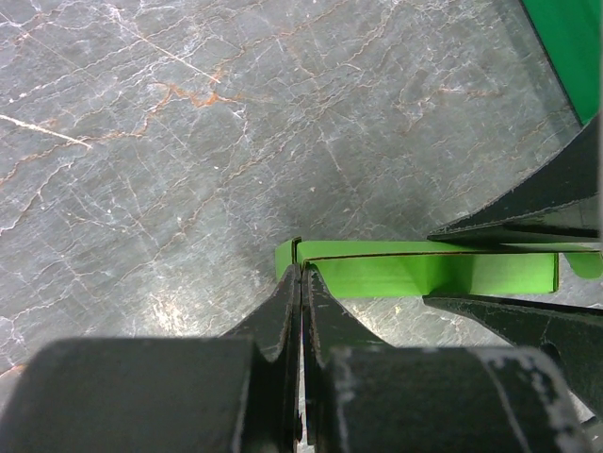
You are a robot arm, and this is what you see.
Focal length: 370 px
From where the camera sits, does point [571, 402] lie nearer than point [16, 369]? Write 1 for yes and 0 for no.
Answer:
1
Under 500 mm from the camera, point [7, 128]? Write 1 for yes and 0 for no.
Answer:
1
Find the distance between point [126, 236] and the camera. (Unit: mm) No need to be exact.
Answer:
221
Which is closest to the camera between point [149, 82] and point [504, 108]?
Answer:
point [149, 82]
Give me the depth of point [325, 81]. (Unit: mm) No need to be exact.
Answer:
252
